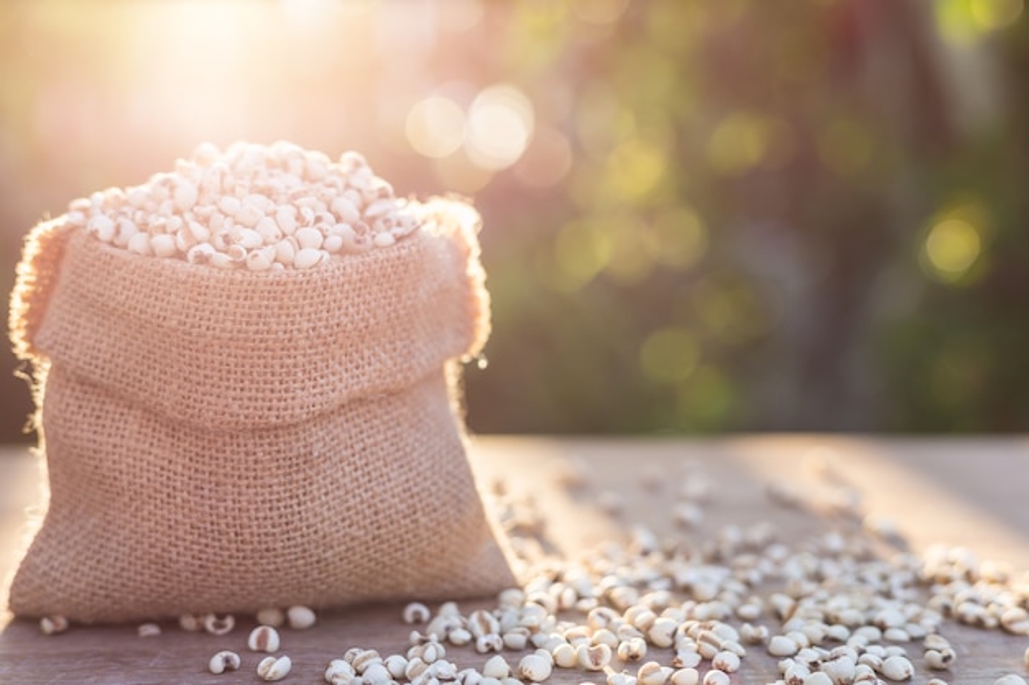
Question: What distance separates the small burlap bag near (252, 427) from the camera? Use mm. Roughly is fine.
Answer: The depth is 398 mm.

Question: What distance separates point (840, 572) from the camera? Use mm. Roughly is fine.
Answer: The depth is 442 mm.

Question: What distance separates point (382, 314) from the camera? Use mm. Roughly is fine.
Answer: The depth is 405 mm.

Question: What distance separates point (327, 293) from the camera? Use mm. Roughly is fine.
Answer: The depth is 399 mm.

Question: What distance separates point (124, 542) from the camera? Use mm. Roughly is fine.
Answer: The depth is 404 mm.

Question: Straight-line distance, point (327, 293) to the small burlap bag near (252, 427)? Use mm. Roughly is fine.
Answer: 34 mm or so.

